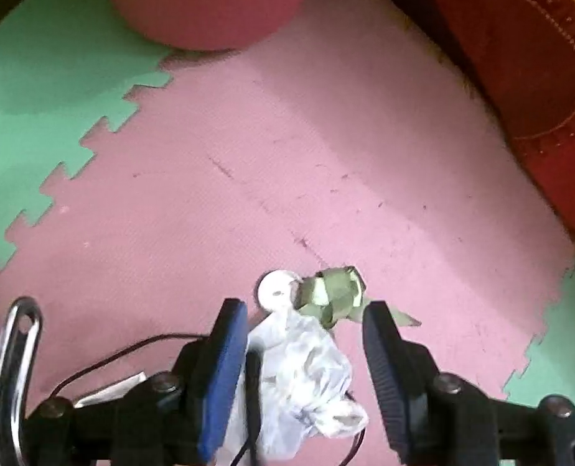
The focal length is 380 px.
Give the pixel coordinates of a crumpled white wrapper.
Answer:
(305,384)

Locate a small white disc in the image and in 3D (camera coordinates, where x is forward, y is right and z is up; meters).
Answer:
[277, 286], at (0.342, -0.009, -0.049)

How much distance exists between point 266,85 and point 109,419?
329mm

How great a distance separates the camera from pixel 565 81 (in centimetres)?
27.5

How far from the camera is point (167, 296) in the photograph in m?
0.32

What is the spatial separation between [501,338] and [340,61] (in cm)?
37.5

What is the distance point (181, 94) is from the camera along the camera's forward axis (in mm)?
326

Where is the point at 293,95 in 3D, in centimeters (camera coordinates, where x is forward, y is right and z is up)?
(35.0, 0.5, 13.2)

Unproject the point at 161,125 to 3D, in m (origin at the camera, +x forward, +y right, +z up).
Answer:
(0.322, -0.115, 0.096)

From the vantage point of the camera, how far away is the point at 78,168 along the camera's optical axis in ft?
0.99

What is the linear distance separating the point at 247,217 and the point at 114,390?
0.669 feet

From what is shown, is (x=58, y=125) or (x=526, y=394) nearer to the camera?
(x=58, y=125)

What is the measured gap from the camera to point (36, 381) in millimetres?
292

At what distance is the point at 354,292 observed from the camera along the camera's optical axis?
13.60 inches

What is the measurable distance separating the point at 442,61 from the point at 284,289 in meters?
0.32

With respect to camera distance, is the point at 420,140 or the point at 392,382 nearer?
the point at 392,382

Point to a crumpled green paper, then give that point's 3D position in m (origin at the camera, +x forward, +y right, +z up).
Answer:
(333, 294), at (0.339, 0.041, -0.056)

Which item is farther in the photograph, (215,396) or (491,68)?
(491,68)

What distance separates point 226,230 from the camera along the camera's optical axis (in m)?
0.34

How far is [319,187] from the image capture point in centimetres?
35.5
